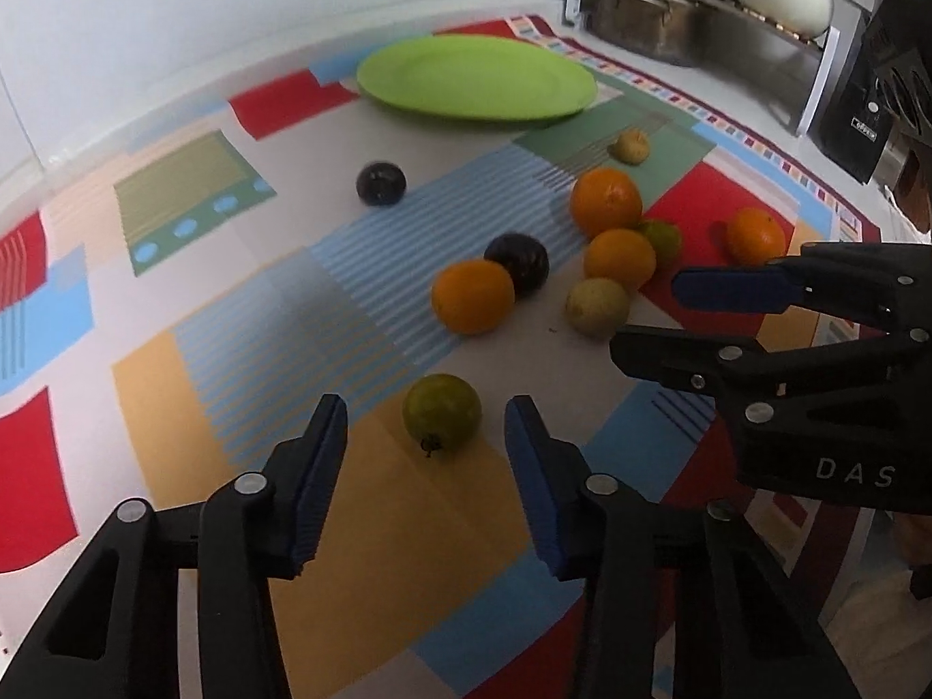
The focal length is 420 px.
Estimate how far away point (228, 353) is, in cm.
17.9
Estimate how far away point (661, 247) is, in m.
0.188
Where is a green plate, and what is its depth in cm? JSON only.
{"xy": [458, 77], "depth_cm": 35.7}
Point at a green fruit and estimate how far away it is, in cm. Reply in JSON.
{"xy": [443, 412], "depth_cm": 13.8}
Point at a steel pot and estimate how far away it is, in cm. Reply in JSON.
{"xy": [643, 16], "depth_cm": 41.8}
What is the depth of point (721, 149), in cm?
30.1
